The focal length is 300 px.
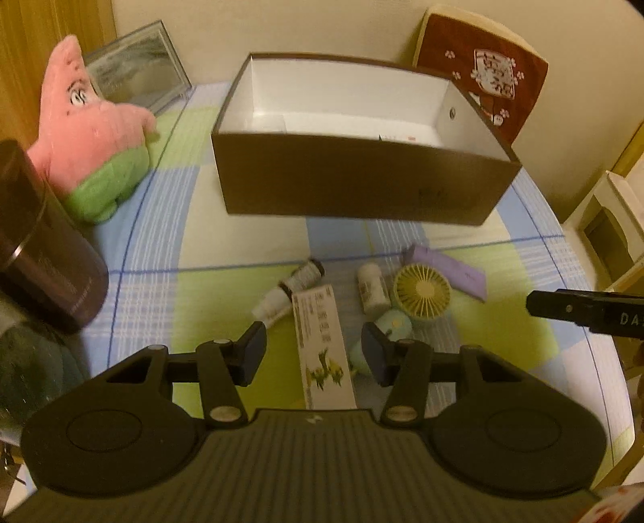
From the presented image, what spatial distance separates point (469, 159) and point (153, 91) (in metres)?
0.525

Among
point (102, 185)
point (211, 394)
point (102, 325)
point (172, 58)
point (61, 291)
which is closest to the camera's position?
point (211, 394)

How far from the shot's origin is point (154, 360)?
0.080 m

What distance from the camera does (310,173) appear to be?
0.970 ft

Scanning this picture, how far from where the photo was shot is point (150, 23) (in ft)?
1.230

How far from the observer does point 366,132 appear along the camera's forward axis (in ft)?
1.526

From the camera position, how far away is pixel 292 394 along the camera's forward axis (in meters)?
0.246

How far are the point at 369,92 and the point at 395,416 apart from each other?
19.70 inches

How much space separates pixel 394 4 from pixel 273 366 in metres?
0.672

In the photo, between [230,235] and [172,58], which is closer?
[230,235]

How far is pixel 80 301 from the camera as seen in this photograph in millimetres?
233

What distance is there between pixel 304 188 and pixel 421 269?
148mm

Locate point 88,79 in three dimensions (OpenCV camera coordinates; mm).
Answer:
(-296, -231, 259)

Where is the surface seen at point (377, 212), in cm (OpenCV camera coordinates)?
(7.6, -5.1, 34.9)

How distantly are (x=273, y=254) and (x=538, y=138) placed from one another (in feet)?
3.306

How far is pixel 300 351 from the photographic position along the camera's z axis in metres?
0.242

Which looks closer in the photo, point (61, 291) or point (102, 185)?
point (61, 291)

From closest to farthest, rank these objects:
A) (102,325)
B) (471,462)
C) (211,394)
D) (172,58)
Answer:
(471,462) < (211,394) < (102,325) < (172,58)

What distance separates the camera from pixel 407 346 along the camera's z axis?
9.8cm

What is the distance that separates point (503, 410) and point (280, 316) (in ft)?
0.782

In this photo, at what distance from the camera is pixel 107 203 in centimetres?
31.1

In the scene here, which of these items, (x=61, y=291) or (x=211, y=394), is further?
(x=61, y=291)

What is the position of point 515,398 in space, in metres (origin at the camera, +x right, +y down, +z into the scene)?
(0.051, 0.036, 0.057)
